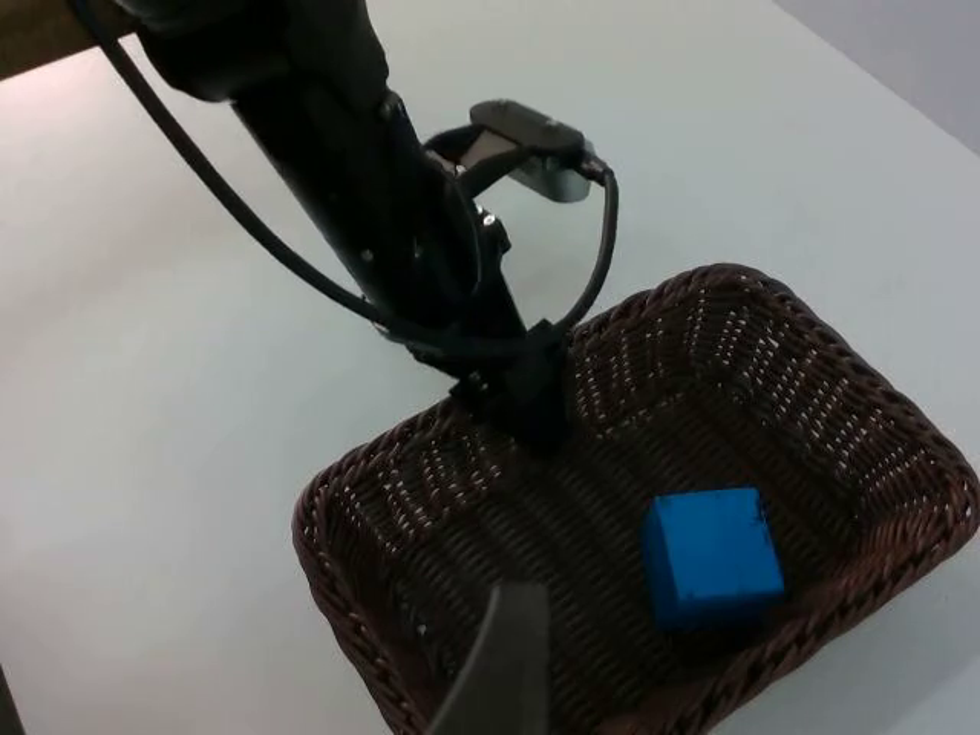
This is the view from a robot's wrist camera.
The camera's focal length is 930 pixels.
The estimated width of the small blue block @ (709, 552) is 6cm.
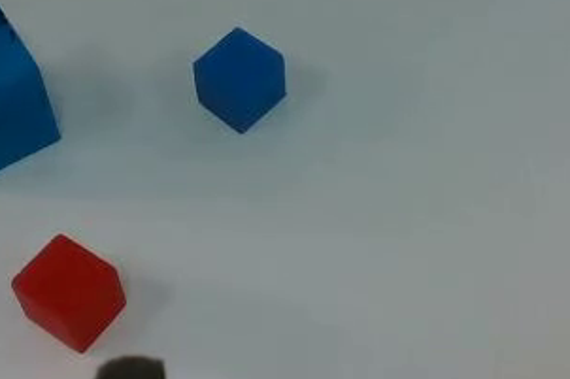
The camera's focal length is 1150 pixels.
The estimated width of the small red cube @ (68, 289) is 4cm.
